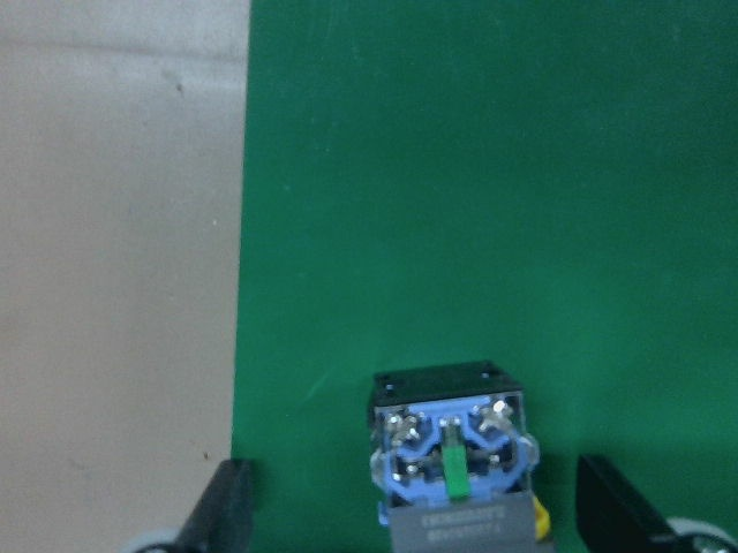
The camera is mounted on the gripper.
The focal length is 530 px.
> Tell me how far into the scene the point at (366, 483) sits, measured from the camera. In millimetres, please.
Approx. 141 millimetres
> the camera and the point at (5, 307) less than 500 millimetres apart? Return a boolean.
True
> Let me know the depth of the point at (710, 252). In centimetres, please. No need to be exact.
Approx. 13 centimetres
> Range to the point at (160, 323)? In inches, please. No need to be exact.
Approx. 8 inches
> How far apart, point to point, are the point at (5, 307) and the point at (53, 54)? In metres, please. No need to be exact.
Approx. 0.10 metres
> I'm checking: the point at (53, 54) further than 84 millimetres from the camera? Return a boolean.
True
